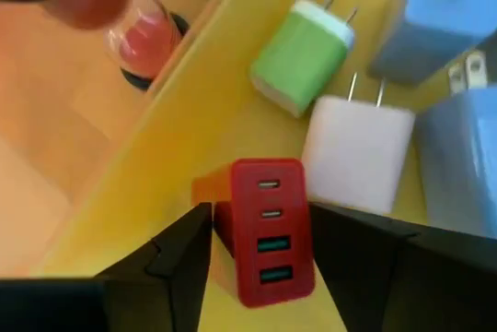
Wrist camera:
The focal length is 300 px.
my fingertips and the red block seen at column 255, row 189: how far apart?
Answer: Roughly 21 mm.
